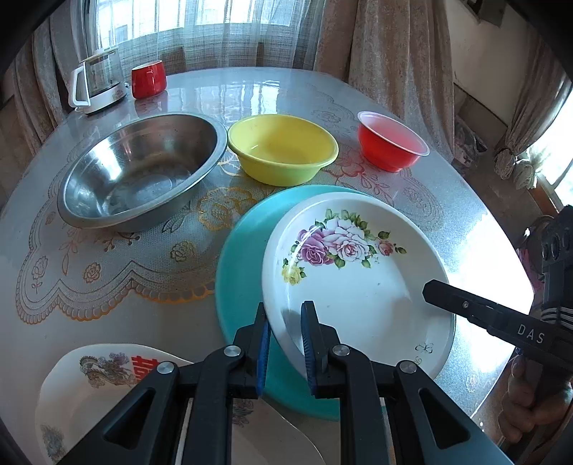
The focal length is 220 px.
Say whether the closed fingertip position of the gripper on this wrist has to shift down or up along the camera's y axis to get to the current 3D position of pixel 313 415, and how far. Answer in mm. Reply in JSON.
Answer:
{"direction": "down", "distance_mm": 63}

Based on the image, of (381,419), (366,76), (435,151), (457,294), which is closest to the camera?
(381,419)

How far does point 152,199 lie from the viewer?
187mm

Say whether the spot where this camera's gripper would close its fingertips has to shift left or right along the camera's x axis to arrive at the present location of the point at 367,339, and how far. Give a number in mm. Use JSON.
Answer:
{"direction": "right", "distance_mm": 57}

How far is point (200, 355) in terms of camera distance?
0.125 meters

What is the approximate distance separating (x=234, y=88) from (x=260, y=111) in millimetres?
164

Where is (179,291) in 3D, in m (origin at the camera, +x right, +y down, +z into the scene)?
(-0.077, 0.031, 0.146)

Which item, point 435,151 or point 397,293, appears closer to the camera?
point 397,293

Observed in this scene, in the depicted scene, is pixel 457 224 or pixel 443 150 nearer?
pixel 457 224

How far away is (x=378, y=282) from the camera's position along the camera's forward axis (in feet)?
0.516

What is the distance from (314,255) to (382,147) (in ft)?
0.619

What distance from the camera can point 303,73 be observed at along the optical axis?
576 millimetres

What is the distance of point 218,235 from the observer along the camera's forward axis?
177 mm

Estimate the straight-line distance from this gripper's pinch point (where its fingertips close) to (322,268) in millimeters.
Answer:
40

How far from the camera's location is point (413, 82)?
0.712 meters

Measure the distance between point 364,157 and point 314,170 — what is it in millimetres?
141

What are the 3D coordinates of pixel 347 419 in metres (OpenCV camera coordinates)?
(0.018, 0.048, 0.046)

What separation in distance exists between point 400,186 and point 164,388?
31.7 centimetres

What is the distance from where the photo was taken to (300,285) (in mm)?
140

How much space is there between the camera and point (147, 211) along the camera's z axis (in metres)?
0.118

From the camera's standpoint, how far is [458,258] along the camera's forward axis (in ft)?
0.693

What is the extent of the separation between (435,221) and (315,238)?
7.72 inches

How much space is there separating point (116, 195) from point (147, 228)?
78mm

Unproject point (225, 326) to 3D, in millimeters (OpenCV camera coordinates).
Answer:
(-37, 47, 126)

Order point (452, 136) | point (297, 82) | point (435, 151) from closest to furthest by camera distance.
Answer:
point (435, 151), point (297, 82), point (452, 136)

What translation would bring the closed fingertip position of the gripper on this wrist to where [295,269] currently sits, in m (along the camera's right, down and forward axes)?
(0.007, -0.022, 0.012)

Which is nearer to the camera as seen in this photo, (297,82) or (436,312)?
(436,312)
